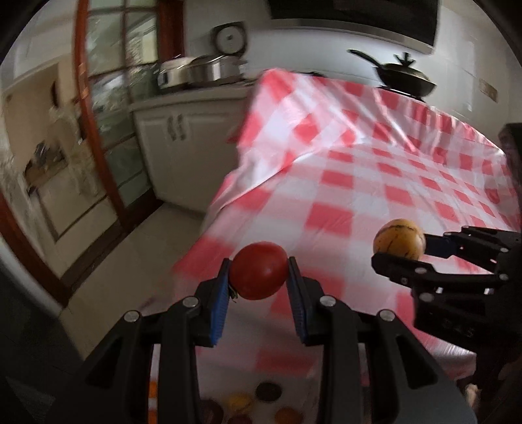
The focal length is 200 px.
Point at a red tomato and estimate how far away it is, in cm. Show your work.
Position in the image: (258, 273)
Opposite edges: (229, 270), (288, 270)
Apparent size = 288 − 229 = 59 px
True size ≈ 3.1 cm
Depth = focal length × true size / apparent size = 200 × 3.1 / 59 = 10.5 cm
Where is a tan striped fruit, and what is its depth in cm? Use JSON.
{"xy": [401, 237], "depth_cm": 11.8}
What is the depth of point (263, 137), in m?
0.290
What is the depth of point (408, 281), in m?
0.096
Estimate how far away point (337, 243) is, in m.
0.202
